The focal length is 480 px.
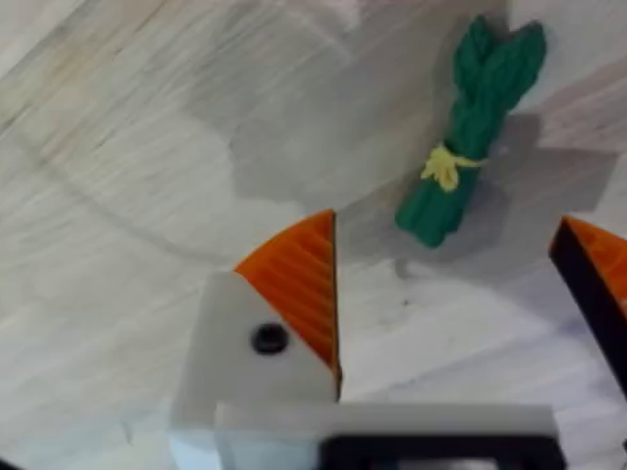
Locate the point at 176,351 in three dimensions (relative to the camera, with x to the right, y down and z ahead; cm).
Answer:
(-7.8, 6.7, 27.4)

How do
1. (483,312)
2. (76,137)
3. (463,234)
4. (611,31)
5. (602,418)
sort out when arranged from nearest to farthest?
1. (611,31)
2. (76,137)
3. (463,234)
4. (483,312)
5. (602,418)

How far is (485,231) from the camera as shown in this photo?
0.231 meters

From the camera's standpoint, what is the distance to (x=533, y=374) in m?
0.276

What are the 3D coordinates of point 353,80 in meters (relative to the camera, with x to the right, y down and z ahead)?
(0.016, -0.062, 0.191)

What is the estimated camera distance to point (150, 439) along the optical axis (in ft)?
1.031

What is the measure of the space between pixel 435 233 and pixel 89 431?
0.261 metres

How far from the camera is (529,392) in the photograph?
0.931ft

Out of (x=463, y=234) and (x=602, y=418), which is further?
(x=602, y=418)

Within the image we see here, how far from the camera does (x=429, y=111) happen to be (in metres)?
0.196

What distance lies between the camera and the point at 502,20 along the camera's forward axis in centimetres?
17.5

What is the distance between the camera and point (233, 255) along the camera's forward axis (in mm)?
241

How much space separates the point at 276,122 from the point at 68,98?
85mm

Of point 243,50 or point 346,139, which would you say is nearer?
point 243,50

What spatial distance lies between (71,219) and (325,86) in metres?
0.138

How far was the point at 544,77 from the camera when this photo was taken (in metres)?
0.189

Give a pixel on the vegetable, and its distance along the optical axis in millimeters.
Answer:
(468, 128), 179 millimeters

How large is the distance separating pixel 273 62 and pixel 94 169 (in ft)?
0.315
